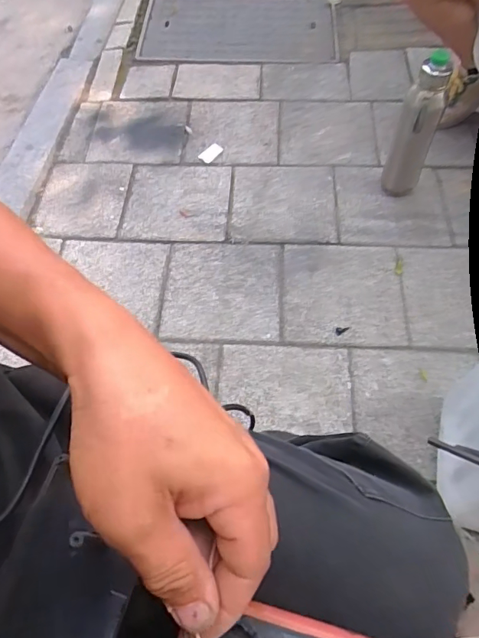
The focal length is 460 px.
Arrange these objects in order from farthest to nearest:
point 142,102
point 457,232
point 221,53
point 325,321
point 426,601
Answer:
point 221,53, point 142,102, point 457,232, point 325,321, point 426,601

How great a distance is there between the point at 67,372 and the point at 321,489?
187mm

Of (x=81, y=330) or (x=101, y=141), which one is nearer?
(x=81, y=330)

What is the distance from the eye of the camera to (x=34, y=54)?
4.675 feet

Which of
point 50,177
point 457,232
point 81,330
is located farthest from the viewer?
point 50,177

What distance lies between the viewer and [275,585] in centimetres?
28.4

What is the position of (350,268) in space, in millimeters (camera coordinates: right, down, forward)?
(234, -107, 965)

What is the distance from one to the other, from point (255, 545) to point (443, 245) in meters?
0.930

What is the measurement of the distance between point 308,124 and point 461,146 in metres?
0.382

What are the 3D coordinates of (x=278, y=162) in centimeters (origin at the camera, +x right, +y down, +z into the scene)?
(9.6, -38.9, 114.1)

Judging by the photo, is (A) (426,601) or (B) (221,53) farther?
(B) (221,53)

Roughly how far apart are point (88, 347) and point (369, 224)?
917mm

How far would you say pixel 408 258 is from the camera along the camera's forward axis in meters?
0.972

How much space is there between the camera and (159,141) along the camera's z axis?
3.927 ft

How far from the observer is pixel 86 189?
3.691 ft

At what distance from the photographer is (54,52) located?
55.15 inches

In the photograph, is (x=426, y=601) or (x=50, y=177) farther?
(x=50, y=177)

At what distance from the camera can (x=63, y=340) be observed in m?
0.213

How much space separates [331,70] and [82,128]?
0.717 meters

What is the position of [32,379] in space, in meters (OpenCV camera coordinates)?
(-0.167, 0.049, 0.372)

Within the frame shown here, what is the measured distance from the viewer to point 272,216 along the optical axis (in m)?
1.058

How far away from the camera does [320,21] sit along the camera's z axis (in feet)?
4.753

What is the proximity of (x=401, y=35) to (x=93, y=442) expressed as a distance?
1.527m
